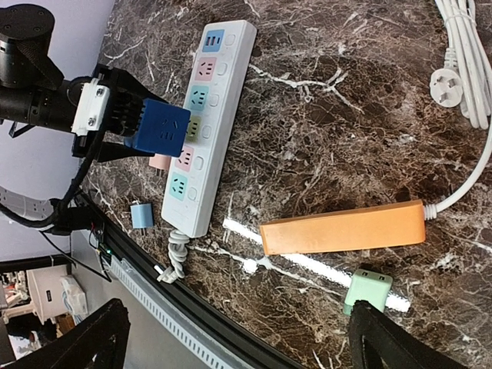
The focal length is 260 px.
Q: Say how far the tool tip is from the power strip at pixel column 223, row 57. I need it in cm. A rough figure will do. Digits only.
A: 31
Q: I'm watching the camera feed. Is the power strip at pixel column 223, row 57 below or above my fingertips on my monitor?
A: above
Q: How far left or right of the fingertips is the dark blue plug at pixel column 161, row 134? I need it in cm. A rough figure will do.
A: left by 9
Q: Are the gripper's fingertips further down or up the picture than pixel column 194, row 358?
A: up
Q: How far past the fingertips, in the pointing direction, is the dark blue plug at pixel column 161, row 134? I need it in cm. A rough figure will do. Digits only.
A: 22
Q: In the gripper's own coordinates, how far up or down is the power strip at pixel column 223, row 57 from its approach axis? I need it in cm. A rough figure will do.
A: up by 10
